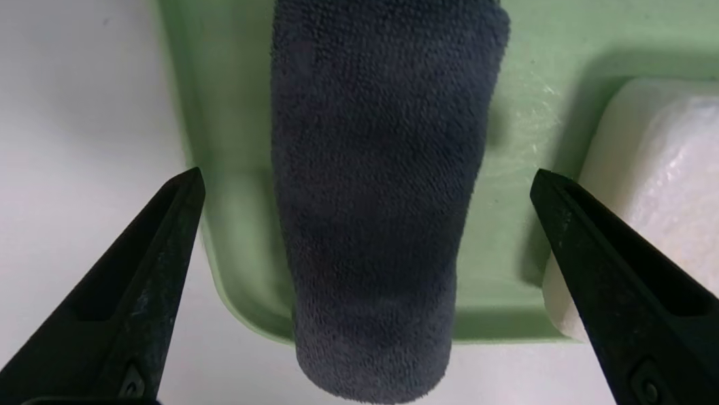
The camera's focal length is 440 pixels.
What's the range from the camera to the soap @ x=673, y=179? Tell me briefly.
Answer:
I'd say 12.1 cm.
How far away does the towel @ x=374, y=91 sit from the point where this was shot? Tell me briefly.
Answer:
It's about 9.0 cm away.
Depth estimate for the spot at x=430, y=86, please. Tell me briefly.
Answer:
Approximately 8.9 cm.
